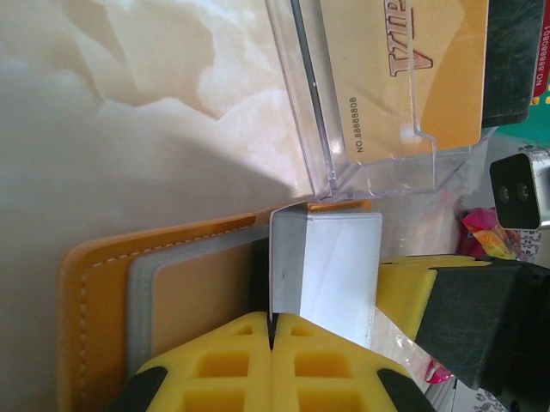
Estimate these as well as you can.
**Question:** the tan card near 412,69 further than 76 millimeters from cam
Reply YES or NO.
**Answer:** YES

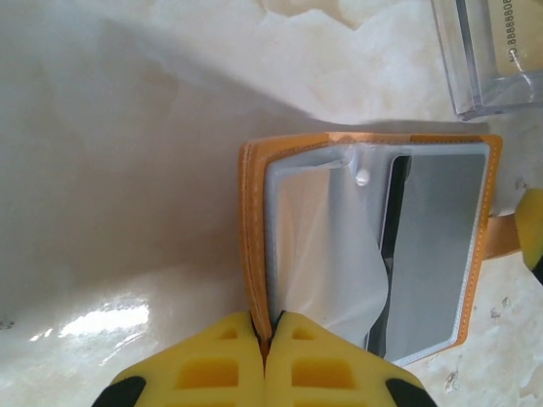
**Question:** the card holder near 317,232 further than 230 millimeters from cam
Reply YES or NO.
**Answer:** NO

